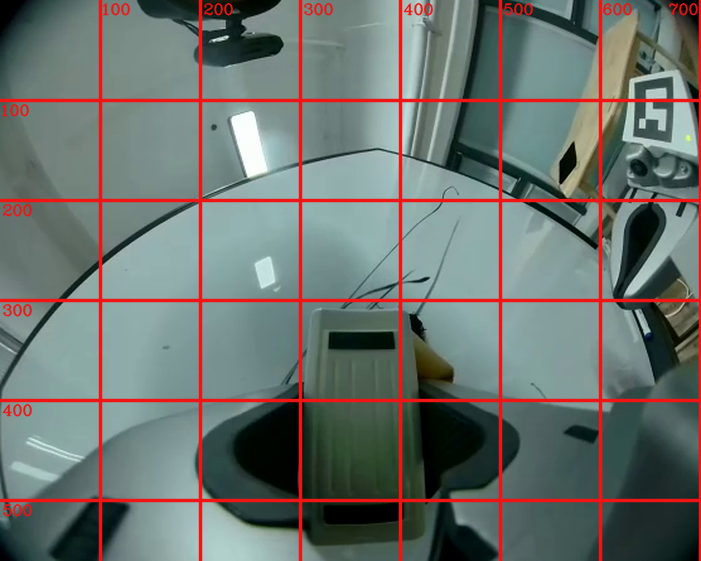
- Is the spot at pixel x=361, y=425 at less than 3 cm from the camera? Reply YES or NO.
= NO
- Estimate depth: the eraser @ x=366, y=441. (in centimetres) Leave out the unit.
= 6.0
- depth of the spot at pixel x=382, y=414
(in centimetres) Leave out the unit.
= 6.7
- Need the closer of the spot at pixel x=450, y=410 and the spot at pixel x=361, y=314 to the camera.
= spot at pixel x=450, y=410
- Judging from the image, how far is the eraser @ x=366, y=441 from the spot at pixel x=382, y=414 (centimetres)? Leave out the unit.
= 1.3
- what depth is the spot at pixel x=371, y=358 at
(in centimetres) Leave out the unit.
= 7.7
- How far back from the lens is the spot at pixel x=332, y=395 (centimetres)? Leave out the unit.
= 6.9
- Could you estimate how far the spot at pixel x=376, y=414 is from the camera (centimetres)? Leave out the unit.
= 6.6
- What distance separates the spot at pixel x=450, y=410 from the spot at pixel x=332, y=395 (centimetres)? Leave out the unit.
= 4.7
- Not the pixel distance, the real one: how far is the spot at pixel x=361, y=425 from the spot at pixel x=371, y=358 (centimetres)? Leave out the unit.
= 2.8
